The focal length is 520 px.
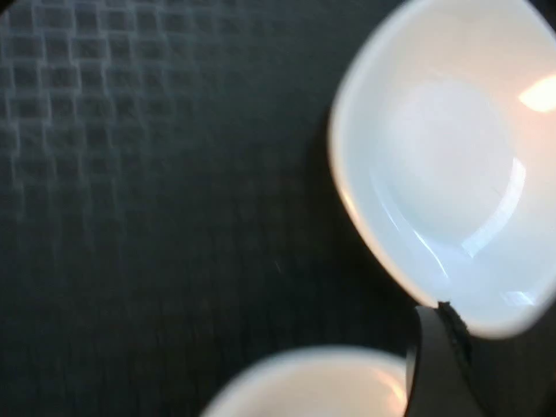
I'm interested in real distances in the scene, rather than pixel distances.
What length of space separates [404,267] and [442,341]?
0.11 m

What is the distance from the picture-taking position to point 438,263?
0.22m

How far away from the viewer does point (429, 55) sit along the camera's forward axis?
0.732 ft

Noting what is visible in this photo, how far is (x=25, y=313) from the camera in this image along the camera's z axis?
0.610 ft

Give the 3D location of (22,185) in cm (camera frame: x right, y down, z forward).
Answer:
(-8.7, -0.8, 18.8)

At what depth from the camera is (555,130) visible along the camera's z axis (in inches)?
9.15

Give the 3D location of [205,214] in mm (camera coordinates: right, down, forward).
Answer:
(-28, 2, 204)

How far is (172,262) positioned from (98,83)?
0.07 metres

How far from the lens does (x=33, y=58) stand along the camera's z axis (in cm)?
19.1

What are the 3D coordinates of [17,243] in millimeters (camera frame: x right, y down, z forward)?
(-89, 12, 186)

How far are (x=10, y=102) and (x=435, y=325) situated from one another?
0.529 ft

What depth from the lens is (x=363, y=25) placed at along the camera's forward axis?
0.749 feet

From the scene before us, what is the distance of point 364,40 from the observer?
8.97 inches

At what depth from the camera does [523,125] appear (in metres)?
0.24

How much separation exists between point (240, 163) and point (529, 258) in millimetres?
133

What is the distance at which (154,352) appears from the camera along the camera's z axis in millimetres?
197

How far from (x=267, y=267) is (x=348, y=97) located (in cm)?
7.5
